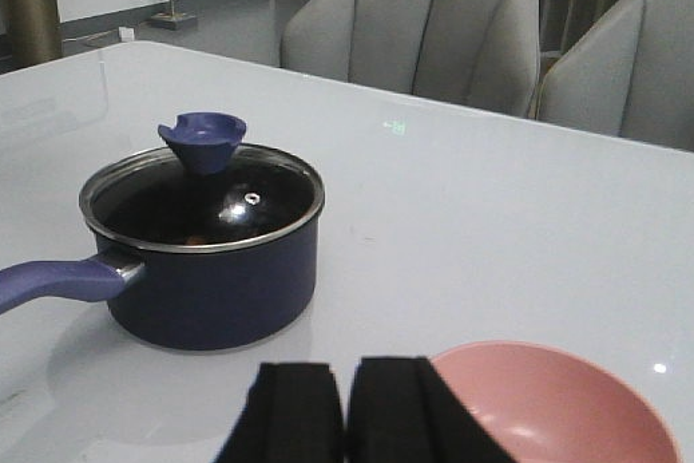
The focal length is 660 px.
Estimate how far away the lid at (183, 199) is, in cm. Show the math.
Real size ≈ 16.8 cm
Edge pixels: (80, 203), (322, 195)
Apparent size = √((322 − 80)² + (203 − 195)²) = 242 px
Depth = focal length × real size / apparent size = 660 × 16.8 / 242 = 45.8 cm
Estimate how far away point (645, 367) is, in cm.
45.9
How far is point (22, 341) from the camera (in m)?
0.465
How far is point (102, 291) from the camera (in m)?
0.399
